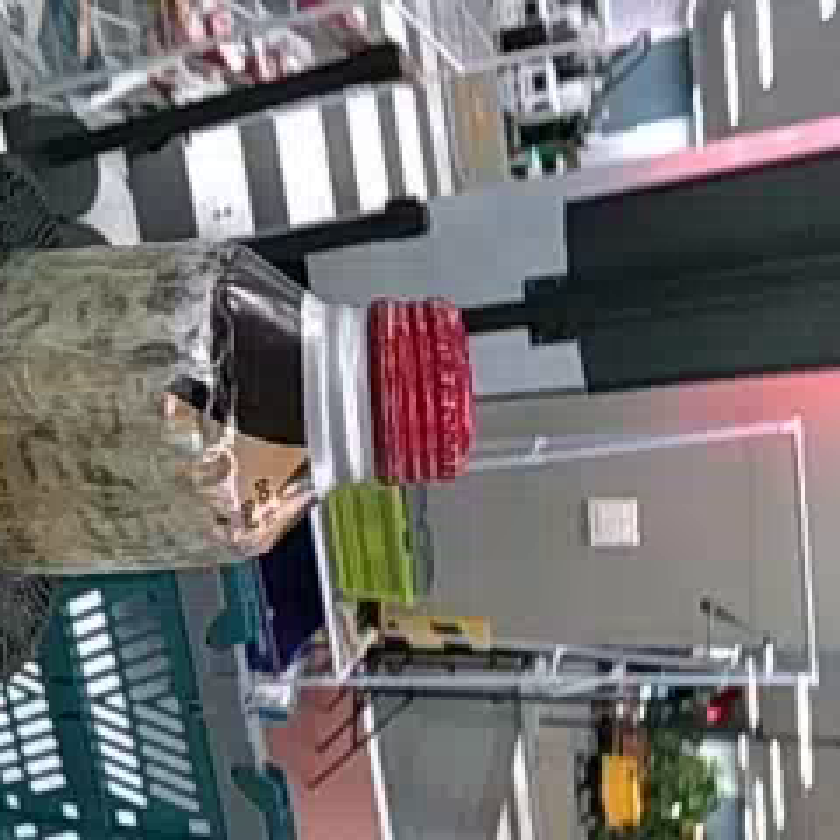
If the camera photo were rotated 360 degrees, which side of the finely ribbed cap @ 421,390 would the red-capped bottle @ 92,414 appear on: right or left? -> left
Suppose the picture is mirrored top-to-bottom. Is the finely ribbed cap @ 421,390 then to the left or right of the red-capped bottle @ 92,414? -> right
